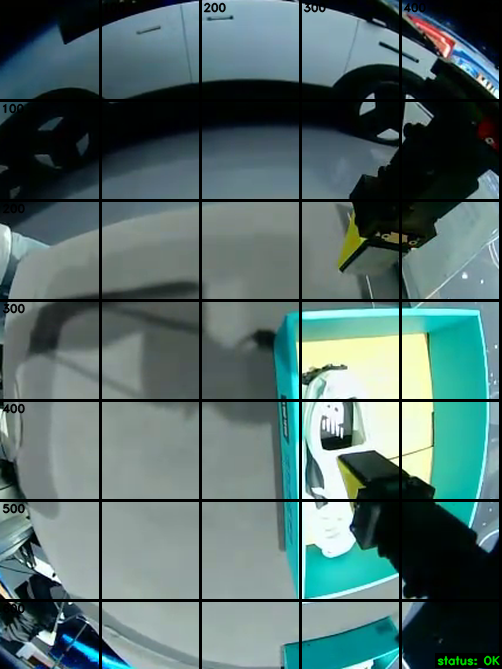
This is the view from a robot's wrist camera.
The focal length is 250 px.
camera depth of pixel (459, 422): 276 millimeters
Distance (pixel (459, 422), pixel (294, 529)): 308 millimeters
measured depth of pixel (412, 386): 354 millimeters
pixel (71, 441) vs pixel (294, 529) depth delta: 114 millimeters
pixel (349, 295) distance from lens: 393 millimeters
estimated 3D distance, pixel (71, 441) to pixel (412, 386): 617 millimeters
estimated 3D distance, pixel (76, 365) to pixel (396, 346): 560 millimeters
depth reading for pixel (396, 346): 369 millimeters
